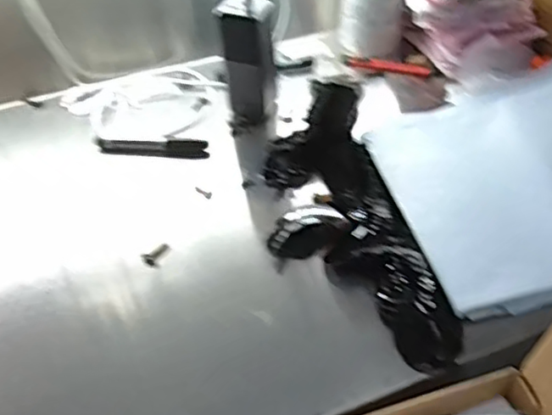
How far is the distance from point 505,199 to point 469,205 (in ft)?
0.139

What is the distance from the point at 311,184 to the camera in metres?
0.748

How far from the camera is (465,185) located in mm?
699

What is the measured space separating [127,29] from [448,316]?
0.662 metres

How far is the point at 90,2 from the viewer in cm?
95.0

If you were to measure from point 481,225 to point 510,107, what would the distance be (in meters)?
0.210

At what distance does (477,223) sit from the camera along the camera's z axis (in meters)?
0.652

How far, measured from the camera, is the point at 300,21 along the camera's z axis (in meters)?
1.077

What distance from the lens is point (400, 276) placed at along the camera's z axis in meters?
0.607

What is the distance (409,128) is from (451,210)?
0.517 feet

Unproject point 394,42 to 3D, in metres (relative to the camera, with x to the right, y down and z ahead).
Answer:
(0.177, -0.232, 0.956)

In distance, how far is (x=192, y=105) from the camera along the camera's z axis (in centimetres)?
89.2

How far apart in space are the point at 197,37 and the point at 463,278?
61.5cm

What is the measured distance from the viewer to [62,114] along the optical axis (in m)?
0.893

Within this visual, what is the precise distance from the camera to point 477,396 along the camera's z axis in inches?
19.47

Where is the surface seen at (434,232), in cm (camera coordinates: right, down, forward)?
(16.5, 2.7, 64.4)

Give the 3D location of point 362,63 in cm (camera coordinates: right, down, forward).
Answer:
(12.8, -19.7, 93.8)
